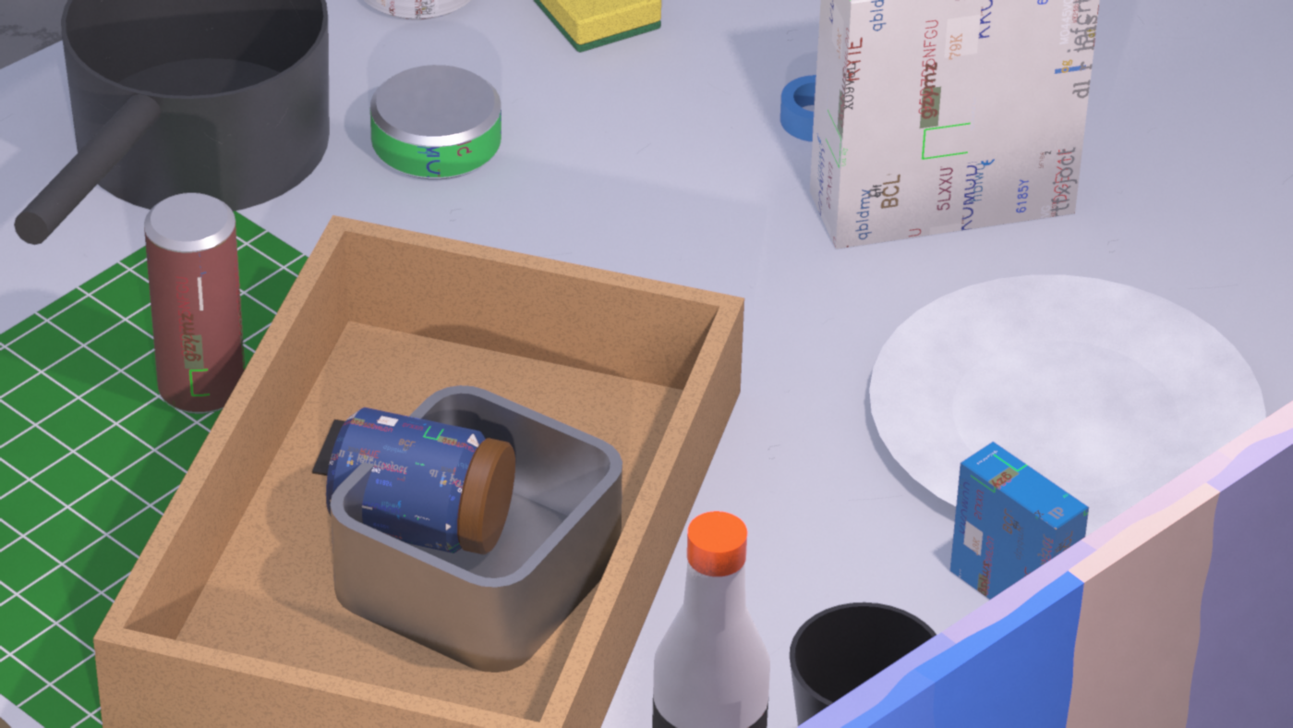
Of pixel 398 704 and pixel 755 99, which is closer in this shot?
pixel 398 704

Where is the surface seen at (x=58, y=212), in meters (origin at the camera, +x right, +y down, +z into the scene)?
(-0.348, -0.089, 2.315)

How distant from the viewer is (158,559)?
7.067 feet

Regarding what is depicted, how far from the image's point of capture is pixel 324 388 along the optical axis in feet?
7.78

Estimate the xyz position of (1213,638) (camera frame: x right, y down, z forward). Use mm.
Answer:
(273, 132, 1884)

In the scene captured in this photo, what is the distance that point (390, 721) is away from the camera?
208.1 cm

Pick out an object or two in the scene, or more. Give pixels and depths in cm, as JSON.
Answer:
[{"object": "box", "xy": [1009, 521], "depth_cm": 219.9}]

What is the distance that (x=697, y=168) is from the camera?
2.54m

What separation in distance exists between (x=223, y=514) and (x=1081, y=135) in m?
0.61

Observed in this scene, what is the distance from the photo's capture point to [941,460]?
7.615ft

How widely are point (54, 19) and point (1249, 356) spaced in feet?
5.84

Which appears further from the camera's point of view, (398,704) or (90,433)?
(90,433)

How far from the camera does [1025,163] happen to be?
247.7 cm

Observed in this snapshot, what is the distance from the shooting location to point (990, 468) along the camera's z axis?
2204 mm

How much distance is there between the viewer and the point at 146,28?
2.59 m

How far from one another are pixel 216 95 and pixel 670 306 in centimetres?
32.8

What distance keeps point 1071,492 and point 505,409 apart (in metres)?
0.34

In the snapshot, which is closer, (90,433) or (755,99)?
(90,433)
